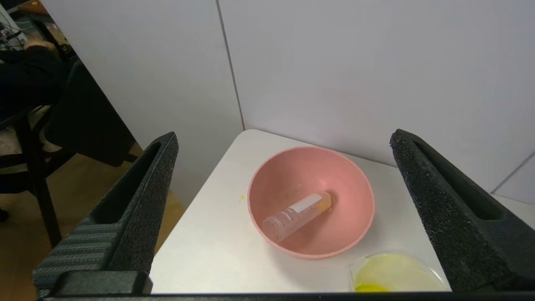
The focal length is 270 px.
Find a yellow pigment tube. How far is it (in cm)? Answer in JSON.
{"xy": [297, 215], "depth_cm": 33.2}
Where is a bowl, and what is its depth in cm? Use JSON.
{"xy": [355, 233], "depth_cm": 29.9}
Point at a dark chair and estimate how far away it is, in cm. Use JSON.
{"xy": [62, 126], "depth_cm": 80.1}
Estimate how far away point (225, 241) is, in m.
0.377
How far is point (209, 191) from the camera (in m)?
0.431
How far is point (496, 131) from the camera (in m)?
0.309
